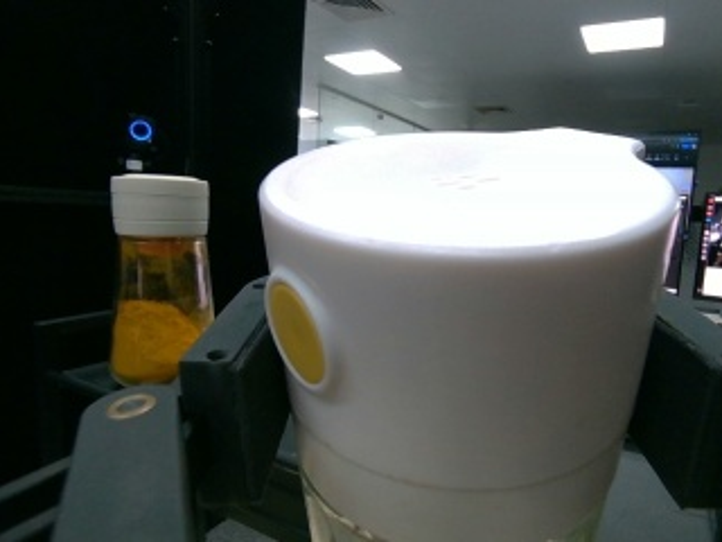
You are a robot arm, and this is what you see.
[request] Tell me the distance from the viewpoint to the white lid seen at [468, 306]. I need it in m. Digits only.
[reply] 0.053
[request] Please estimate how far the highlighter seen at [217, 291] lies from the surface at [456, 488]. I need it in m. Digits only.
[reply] not in frame
